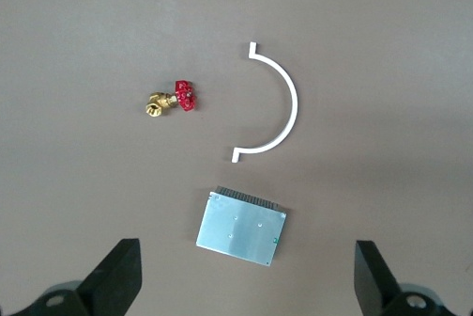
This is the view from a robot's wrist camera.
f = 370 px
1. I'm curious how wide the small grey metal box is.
Roughly 129 millimeters
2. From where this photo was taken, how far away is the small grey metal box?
Roughly 602 millimeters
